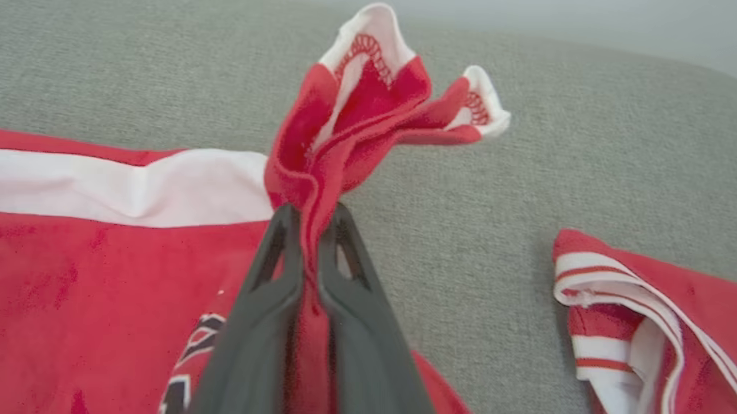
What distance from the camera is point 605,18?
0.503 meters

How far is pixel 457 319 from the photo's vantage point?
8.49 inches

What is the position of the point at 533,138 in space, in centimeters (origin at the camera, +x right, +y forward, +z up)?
(9.3, 28.3, 3.9)

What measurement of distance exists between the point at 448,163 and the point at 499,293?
0.073 meters

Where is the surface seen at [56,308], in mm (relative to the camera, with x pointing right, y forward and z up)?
(-121, 179, -39)

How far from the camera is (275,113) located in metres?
0.256

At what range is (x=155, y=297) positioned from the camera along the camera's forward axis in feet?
0.614

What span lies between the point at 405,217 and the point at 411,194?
1.4 centimetres

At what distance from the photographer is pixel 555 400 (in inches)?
8.12

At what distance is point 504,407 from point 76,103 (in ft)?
0.814

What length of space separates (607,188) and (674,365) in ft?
0.365

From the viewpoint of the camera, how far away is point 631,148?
0.298 meters

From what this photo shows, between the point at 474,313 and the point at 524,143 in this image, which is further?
the point at 524,143

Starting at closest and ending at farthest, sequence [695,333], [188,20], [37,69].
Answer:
[695,333], [37,69], [188,20]

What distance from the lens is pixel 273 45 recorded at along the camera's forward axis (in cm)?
28.7

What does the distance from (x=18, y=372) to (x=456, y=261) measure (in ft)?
0.598

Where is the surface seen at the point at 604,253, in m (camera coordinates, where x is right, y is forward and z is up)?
(0.099, 0.212, -0.019)

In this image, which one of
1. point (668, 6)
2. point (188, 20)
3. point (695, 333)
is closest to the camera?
point (695, 333)

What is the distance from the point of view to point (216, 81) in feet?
0.864

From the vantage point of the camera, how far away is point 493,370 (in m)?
0.208

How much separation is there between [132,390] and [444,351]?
12.3 centimetres

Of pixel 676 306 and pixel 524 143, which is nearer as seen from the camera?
pixel 676 306

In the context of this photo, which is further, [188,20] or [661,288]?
[188,20]
